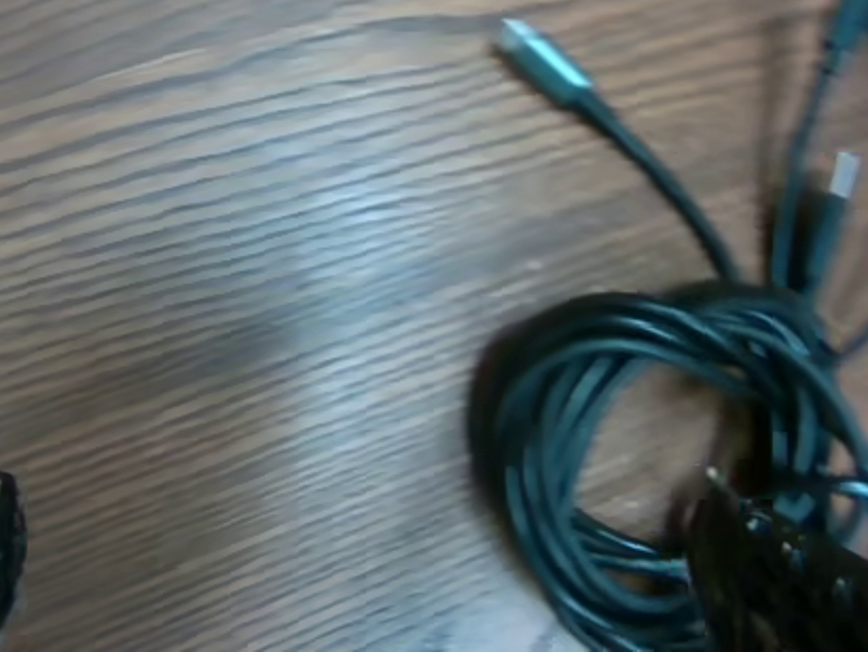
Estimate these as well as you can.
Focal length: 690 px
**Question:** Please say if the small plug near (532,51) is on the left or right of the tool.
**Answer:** right

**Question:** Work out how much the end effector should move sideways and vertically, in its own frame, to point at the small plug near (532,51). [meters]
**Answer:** right 0.047 m and up 0.043 m

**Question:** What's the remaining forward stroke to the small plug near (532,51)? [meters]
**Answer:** 0.130 m

